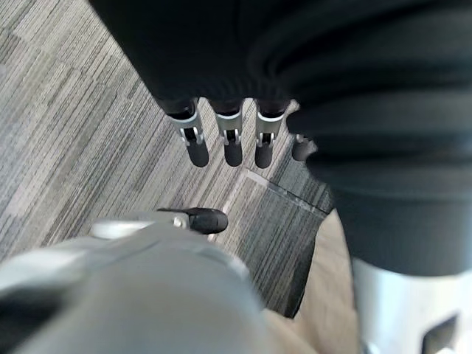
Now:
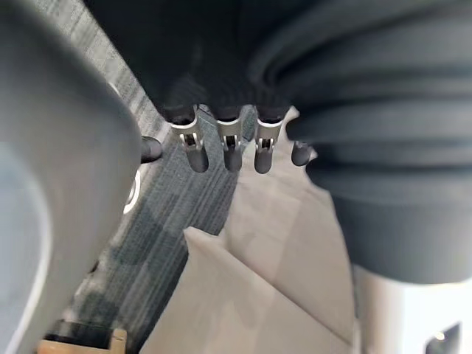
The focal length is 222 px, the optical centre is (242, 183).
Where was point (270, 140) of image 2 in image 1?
on the gripper
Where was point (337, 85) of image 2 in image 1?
on the gripper
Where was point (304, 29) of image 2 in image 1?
on the gripper
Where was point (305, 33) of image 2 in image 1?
on the gripper
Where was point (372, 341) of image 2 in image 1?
on the gripper
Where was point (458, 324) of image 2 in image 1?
on the gripper
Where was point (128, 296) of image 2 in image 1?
out of view
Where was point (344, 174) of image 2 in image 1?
on the gripper
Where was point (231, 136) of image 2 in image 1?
on the gripper
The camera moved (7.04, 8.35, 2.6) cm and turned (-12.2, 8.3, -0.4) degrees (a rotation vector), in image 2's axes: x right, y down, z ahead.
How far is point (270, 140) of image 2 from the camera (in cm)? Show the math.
Same point in image 1: it moves with the camera, so can't triangulate
Depth: about 14.2 cm
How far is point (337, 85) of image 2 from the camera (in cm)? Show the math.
Same point in image 1: it moves with the camera, so can't triangulate
Depth: about 5.0 cm
